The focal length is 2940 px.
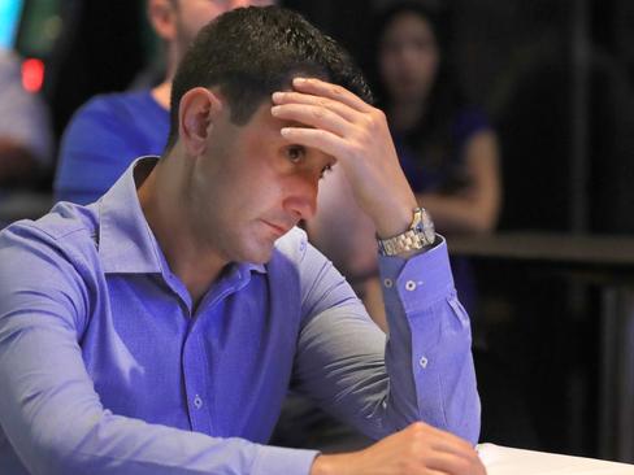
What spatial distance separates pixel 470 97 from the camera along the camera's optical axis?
12.0 metres

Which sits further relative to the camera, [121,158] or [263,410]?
[121,158]

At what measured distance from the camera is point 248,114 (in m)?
3.51

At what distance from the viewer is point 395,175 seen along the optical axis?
142 inches

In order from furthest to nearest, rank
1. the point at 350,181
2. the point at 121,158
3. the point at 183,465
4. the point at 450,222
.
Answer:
1. the point at 450,222
2. the point at 121,158
3. the point at 350,181
4. the point at 183,465

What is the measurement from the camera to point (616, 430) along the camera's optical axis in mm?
8947

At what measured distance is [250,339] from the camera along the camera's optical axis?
3804 mm

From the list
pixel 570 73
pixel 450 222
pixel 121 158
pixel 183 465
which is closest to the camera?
pixel 183 465

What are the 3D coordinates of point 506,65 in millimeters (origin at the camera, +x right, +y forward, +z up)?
(772, 12040, 703)

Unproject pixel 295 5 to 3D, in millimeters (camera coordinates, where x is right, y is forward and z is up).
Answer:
(-87, 11968, 943)

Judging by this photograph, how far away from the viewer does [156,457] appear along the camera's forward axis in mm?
3049

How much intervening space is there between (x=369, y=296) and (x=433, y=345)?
2393 millimetres

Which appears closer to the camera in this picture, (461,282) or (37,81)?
(461,282)

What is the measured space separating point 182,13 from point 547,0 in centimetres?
595

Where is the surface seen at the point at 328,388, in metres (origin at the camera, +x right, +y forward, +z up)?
(0.02, 4.04, -0.21)

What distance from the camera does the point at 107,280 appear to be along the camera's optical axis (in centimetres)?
354

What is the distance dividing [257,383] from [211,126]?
1.34 feet

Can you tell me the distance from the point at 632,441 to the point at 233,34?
5.42 metres

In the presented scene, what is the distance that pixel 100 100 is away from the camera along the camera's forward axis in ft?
20.0

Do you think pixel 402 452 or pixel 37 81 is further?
pixel 37 81

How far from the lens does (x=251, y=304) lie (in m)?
3.83

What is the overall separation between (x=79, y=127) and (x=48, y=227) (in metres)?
2.55

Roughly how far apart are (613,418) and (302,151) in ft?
18.4
